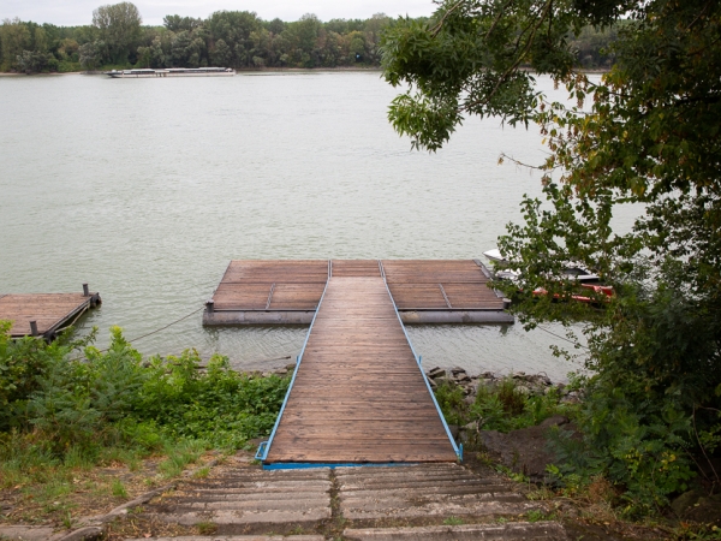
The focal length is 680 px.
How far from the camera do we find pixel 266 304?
1793 cm

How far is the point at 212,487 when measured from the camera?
18.7ft

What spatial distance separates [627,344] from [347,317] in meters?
7.55

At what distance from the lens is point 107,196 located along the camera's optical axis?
1330 inches

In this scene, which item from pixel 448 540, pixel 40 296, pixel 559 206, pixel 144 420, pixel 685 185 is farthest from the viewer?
pixel 40 296

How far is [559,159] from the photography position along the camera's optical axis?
8.52m

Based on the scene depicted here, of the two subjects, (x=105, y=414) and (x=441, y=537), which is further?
(x=105, y=414)

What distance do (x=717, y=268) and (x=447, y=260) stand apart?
15.0m

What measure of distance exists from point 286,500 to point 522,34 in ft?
17.1

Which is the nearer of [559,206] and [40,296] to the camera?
[559,206]

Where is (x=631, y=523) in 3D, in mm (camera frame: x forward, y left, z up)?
(4909, -1935, -1809)

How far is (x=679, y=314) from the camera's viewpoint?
21.3ft

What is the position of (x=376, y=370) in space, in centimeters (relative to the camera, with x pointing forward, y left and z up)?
(1043, -25, -154)

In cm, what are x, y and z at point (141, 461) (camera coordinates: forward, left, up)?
(717, 234, -203)

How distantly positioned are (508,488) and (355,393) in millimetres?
3762

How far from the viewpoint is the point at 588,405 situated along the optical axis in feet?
22.5

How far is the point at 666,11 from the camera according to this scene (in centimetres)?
620

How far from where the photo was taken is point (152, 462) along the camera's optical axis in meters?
7.25

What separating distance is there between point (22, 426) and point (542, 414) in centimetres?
661

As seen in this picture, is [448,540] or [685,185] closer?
[448,540]

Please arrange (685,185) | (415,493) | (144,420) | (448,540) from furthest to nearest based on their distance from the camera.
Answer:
1. (144,420)
2. (685,185)
3. (415,493)
4. (448,540)

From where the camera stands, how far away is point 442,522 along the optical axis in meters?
4.49

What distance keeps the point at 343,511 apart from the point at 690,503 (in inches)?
107
